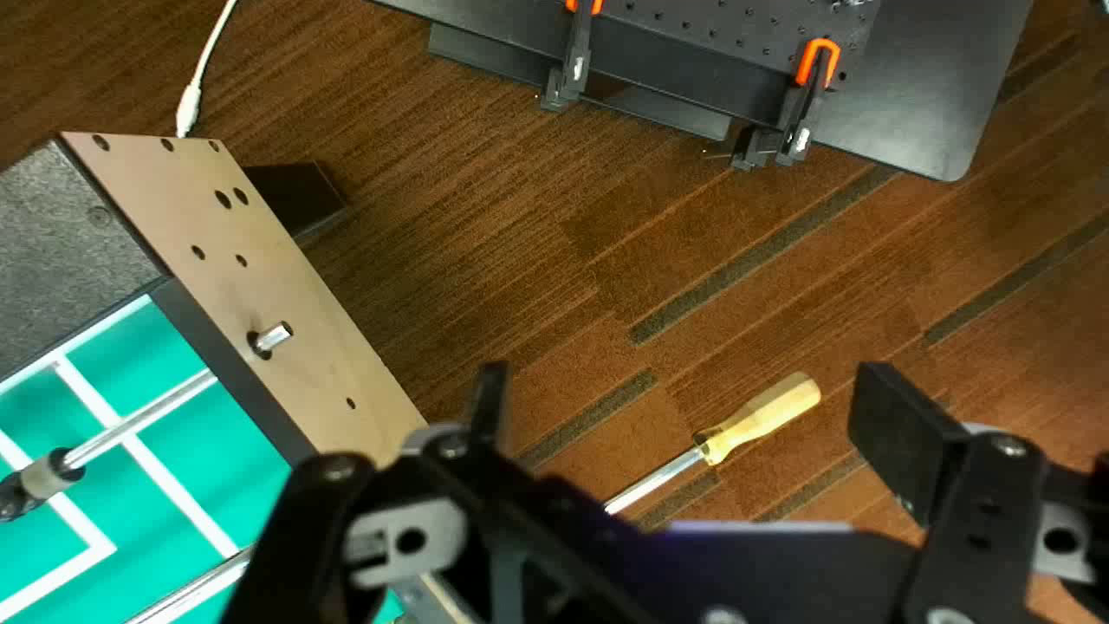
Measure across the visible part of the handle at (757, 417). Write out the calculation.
Real span ≈ 12.1 cm
Edge pixels: (702, 452), (814, 382)
Apparent span = √((814 - 702)² + (452 - 382)²) = 132 px
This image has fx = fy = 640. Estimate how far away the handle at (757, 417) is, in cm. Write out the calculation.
Distance = focal length × real span / apparent span = 640 × 12.1 / 132 = 58.7 cm
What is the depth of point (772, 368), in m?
1.486
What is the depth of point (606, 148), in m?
1.323
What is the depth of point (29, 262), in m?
0.443
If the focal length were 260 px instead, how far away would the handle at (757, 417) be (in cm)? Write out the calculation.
Distance = focal length × real span / apparent span = 260 × 12.1 / 132 = 23.8 cm
